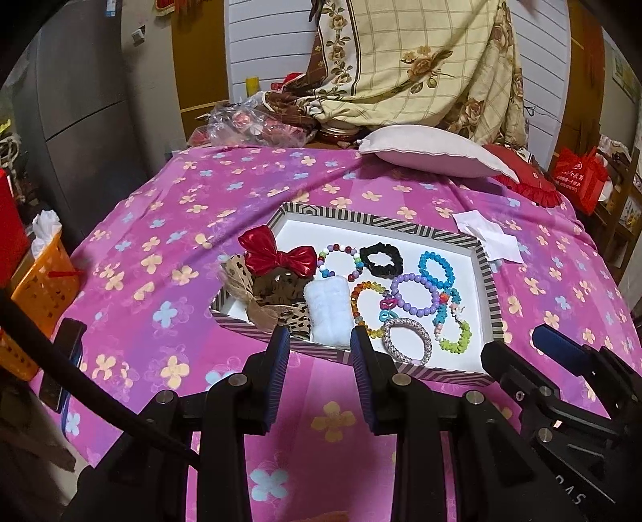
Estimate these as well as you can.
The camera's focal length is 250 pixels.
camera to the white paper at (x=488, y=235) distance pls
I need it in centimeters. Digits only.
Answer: 36.9
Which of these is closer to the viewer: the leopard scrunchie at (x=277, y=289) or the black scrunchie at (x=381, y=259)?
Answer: leopard scrunchie
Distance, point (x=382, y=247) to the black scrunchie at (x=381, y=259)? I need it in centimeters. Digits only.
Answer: 2.0
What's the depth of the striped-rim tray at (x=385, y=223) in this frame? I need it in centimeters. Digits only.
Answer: 37.1
